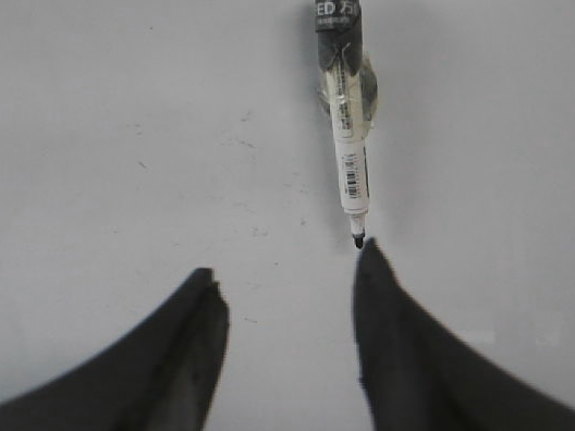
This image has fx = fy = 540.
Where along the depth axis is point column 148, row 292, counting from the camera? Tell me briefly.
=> Approximately 31.3cm.
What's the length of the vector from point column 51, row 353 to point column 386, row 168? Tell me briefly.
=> Around 22.4cm.
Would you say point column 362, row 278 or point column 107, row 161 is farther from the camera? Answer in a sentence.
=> That would be point column 107, row 161.
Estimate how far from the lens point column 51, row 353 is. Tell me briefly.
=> 32.8cm, roughly.
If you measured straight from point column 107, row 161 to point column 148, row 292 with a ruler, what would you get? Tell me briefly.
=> roughly 7.9cm
